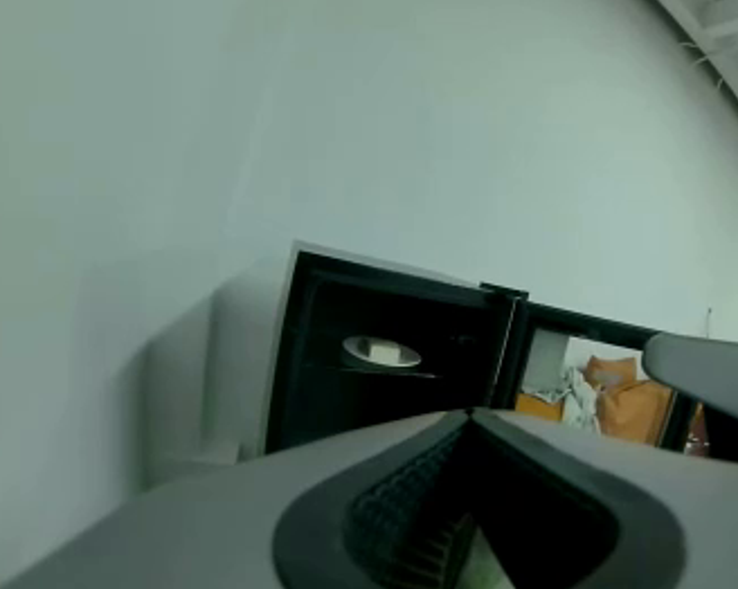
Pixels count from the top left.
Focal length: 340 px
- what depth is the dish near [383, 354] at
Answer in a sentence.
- From the viewpoint of this photo, the dish near [383, 354] is 63.0cm away.
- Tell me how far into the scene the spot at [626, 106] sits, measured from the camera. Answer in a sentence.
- The spot at [626, 106] has a depth from the camera of 106.3cm.
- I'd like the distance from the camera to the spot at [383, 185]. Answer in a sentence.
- The image puts the spot at [383, 185] at a depth of 94.4cm.
